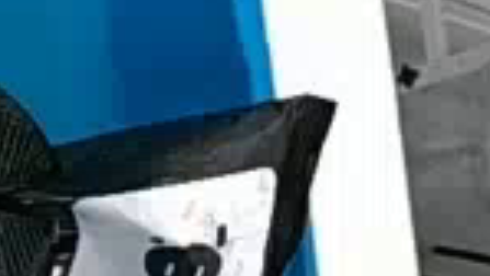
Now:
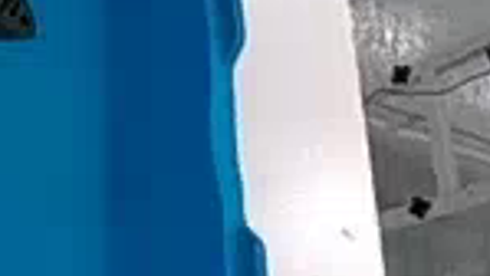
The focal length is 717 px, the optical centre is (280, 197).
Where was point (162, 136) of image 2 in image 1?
out of view
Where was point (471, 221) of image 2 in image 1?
[456, 90]
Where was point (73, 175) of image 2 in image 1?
[72, 46]
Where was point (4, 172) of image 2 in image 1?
out of view
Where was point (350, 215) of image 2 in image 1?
[365, 86]
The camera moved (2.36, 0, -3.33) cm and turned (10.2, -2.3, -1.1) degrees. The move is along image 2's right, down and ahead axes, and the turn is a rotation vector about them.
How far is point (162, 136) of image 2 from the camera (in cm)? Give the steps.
In image 1: out of view, so can't triangulate
Depth ≈ 31.7 cm
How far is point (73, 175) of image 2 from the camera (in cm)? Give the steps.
In image 1: (72, 46)
Lens distortion: small
With the camera's turn undone = (72, 46) rotated by (-10.2, 2.3, 1.1) degrees = (109, 173)
Parallax in x = 109 - 73 = 36 px
Pixels from centre = 109 - 280 = -171 px
Depth = (focal length × move right - pixels from centre × move ahead) / parallax = (717 × 2.36 - (-171) × (-3.33)) / 36 = (1692.12 - 569.43) / 36 = 1122.69 / 36 = 31.2 cm
